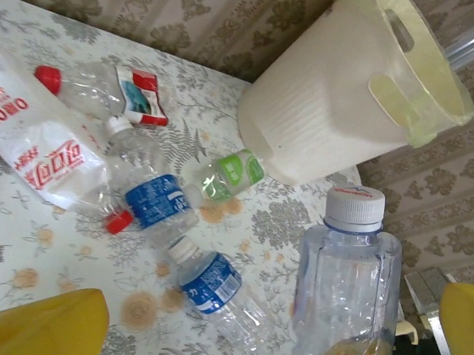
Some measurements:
How far is the Pocari Sweat bottle @ (x=142, y=179) from where the fingertips are? Give it in millimeters. -> 318 millimeters
Tell me whether the jaws would still fall short of the blue label @ (x=217, y=283) once pushed 400 millimeters along their axis. -> Nope
Is the blue label @ (x=217, y=283) rightward of where the gripper currently is? -> Nope
